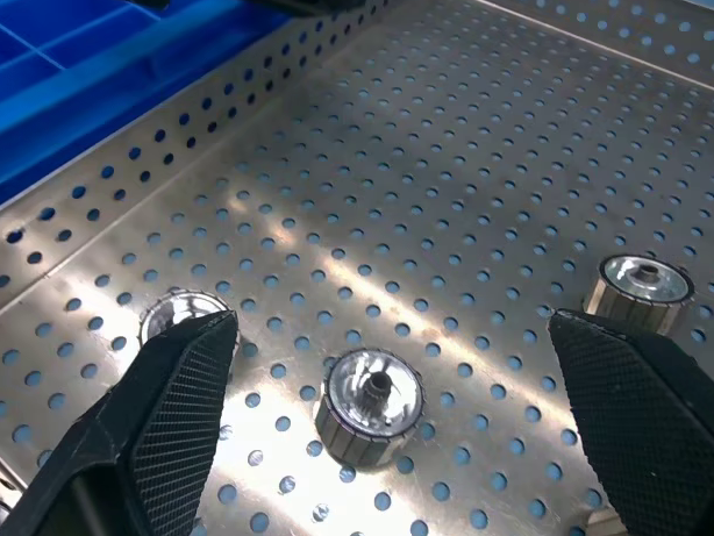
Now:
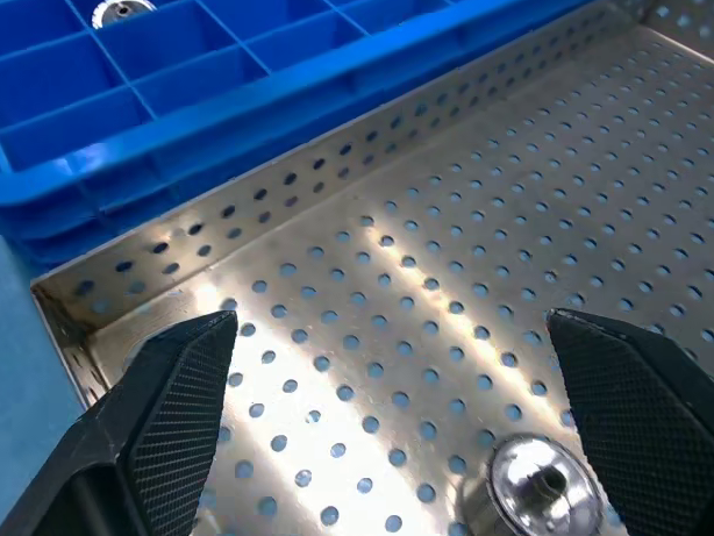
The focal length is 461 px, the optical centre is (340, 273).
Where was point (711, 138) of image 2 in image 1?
[503, 73]
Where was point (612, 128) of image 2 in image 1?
[420, 77]
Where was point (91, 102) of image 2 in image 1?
out of view
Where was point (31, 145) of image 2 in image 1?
out of view
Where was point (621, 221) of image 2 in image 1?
[436, 156]
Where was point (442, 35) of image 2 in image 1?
[236, 16]
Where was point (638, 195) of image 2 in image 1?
[449, 131]
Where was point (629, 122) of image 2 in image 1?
[435, 70]
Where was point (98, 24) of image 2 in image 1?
out of view
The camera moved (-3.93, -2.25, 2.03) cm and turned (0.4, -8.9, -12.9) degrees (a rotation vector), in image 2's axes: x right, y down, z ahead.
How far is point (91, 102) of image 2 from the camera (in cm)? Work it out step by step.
In image 1: out of view, so can't triangulate
Depth ≈ 20.8 cm
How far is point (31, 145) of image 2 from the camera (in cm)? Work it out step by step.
In image 1: out of view, so can't triangulate
Depth ≈ 20.4 cm
